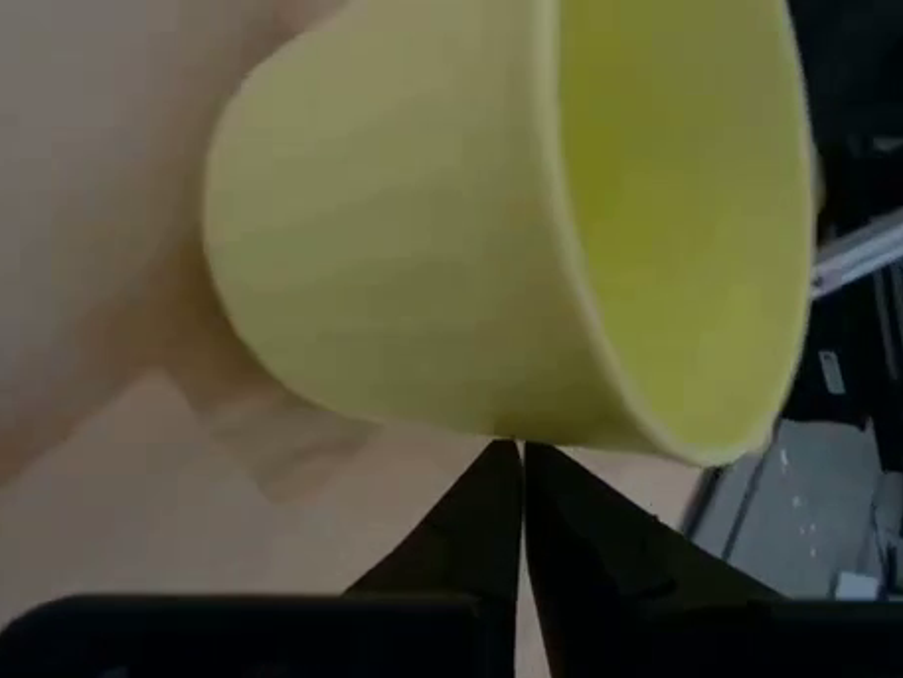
Prompt: What does the arm have to do, in the gripper's frame, to bring its fingertips to the yellow mug at (508, 200), in cm? Leave out the unit. Count right and down and forward as positive.
Response: [-0.5, -4.8, -2.3]

